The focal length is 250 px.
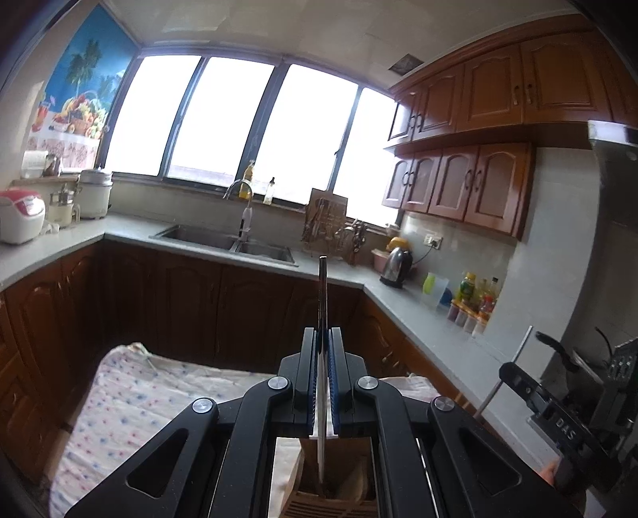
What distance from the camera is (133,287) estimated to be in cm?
94.1

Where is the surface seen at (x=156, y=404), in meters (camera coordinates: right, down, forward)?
(-0.277, 0.220, 0.304)

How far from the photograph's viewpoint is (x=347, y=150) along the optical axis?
1.695m

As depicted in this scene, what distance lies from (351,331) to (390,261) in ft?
1.569

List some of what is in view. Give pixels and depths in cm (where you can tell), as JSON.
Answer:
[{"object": "kettle", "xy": [397, 265], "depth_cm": 139.9}, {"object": "thin metal chopstick", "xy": [322, 295]}, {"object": "dish rack", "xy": [331, 227], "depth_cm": 156.1}, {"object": "wooden utensil holder", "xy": [331, 478]}, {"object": "grey L-shaped counter", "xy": [419, 319], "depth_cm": 99.2}, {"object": "sink", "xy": [227, 239], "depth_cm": 144.7}]

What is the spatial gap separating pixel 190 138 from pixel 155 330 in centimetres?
128.9

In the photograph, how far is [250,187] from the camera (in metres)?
1.433

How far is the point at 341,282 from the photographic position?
1214mm

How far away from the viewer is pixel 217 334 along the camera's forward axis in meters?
1.119

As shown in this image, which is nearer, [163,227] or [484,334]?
[484,334]

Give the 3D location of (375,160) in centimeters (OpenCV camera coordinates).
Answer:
(41.9, -87.3, 176.9)

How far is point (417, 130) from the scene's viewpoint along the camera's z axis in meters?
1.242

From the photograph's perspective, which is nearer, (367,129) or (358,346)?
(358,346)

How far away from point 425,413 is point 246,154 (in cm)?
177.6

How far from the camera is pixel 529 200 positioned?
0.742 metres

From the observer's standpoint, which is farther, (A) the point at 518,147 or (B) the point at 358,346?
(B) the point at 358,346

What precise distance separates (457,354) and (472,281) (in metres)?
0.544

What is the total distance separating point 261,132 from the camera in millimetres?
1499
